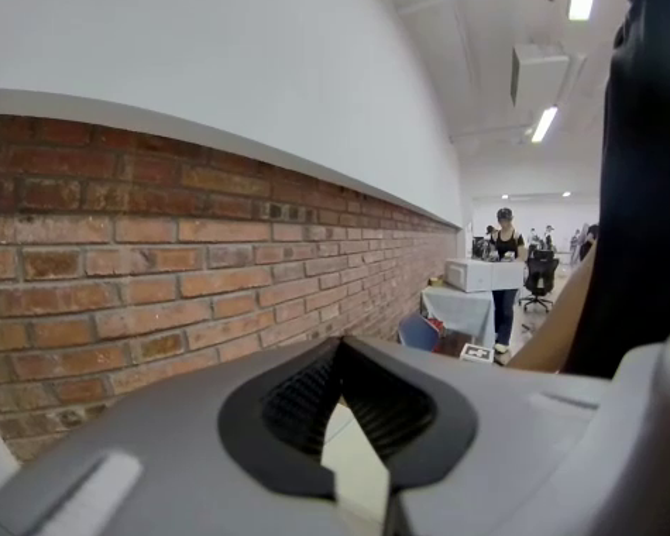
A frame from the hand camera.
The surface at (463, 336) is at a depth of 5.7 feet.
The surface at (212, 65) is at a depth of 0.7 feet.
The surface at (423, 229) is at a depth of 6.0 feet.
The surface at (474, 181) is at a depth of 12.2 feet.
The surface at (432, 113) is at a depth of 5.2 feet.
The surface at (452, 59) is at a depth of 4.5 feet.
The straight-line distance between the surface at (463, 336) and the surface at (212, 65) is 7.4 feet.
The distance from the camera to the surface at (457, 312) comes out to 5.6 feet.
